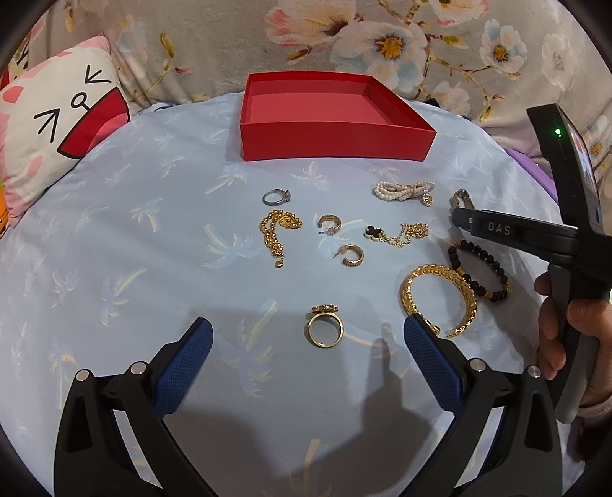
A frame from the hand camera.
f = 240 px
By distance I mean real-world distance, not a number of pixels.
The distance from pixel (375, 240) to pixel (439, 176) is 7 in.
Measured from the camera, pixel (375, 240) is 7 in away.
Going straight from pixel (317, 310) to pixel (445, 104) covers 25 in.
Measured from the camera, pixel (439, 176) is 10 in away.
